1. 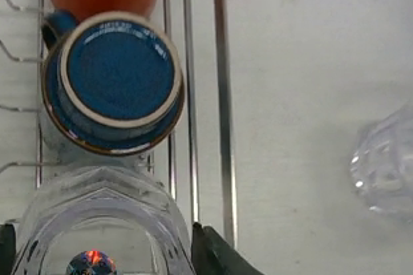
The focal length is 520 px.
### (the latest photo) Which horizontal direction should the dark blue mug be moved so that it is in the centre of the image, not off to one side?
right

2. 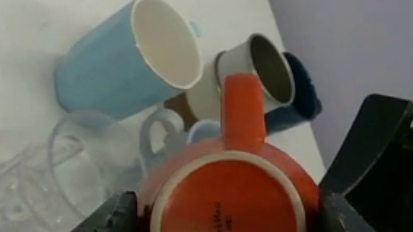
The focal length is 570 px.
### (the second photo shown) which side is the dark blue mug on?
right

